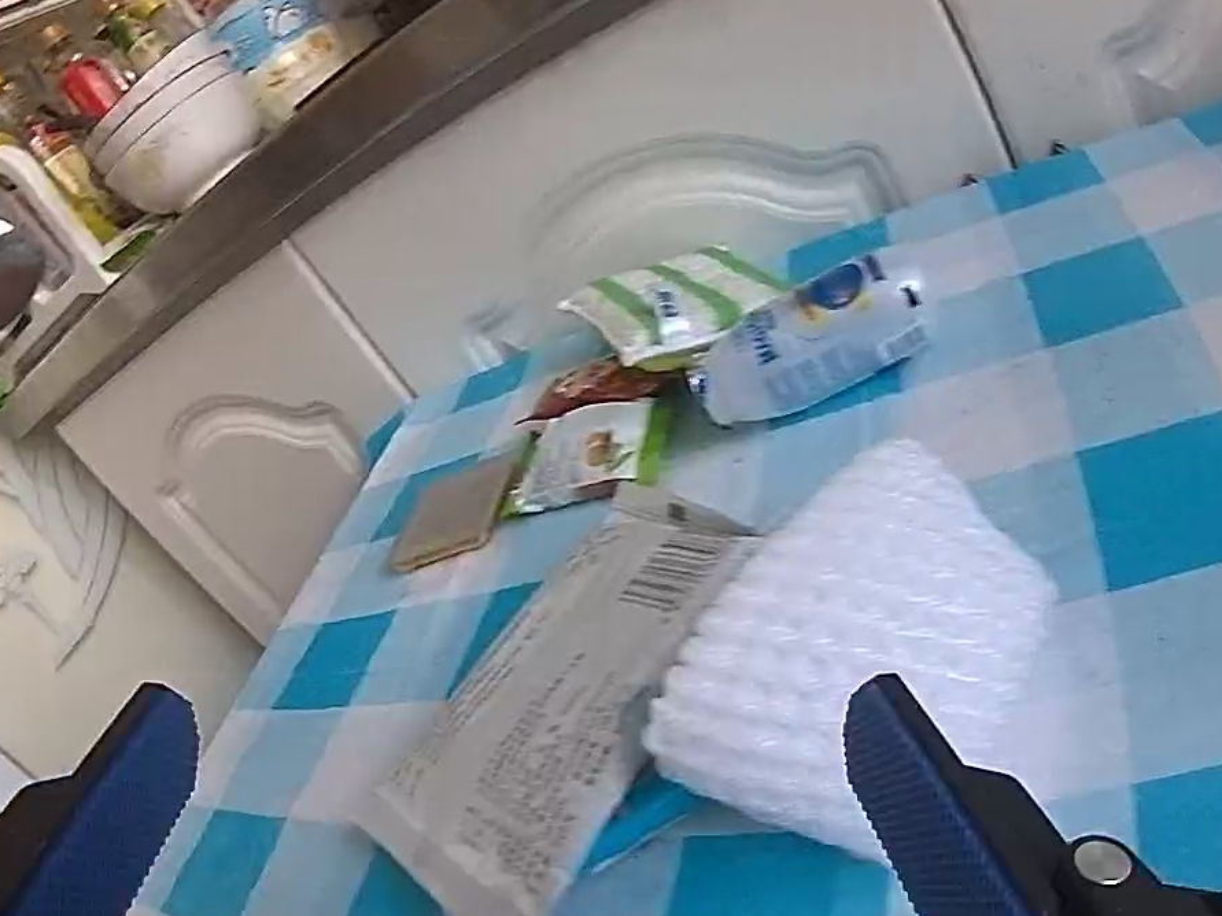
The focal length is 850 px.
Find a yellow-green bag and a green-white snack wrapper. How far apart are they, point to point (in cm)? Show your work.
Yellow-green bag: pixel (667, 298), depth ~ 34.1 cm
Green-white snack wrapper: pixel (593, 454), depth ~ 34.6 cm
Gap across the image ~ 7.1 cm
Depth gap = 34.6 - 34.1 = 0.5 cm
Distance = sqrt(gap across the image**2 + depth gap**2) = sqrt(7.1**2 + 0.5**2) = 7.1 cm
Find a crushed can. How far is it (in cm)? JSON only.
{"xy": [812, 346], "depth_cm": 28.8}
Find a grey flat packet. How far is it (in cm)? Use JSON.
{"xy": [562, 717], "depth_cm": 20.9}
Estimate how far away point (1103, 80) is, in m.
0.316
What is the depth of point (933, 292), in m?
0.320
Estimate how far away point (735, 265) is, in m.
0.404
